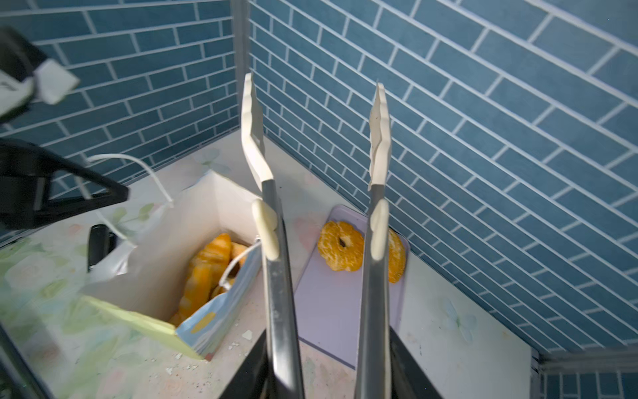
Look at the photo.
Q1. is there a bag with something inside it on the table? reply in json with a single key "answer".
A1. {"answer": "yes"}

Q2. How far is the point at x=213, y=248 from where the picture was taken?
A2. The point at x=213, y=248 sits about 0.437m away.

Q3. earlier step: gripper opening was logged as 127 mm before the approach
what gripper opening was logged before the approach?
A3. it was logged as 127 mm.

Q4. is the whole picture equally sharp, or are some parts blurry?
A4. some parts are blurry, like the dark object at the left edge.

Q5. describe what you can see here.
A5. a gripper with two long fingers points down over a light table with a faint floral pattern, next to blue brick-patterned walls. there's an open bag with orange-yellow items inside on the left, and a pale purple tray with yellow-orange items on it near the middle. a dark blurry object pokes in from the left edge.

